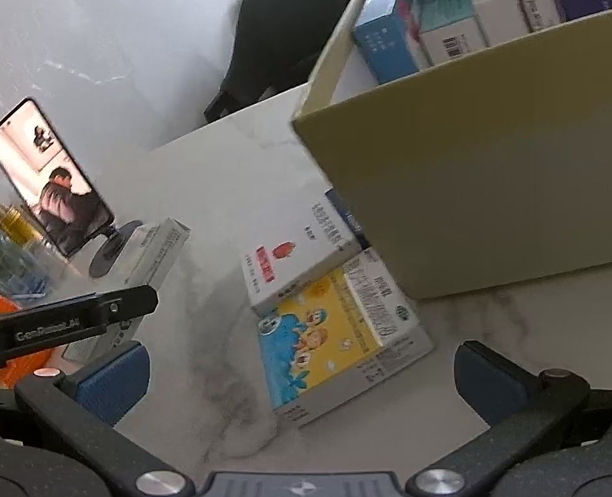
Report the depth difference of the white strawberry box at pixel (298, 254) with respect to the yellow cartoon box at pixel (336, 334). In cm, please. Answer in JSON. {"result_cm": 4.8}
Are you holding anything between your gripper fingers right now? No, nothing is held
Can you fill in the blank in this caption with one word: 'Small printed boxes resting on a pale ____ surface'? Marble
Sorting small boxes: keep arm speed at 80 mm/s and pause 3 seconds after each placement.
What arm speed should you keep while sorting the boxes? 80 mm/s
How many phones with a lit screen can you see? I can see one phone with a lit screen.
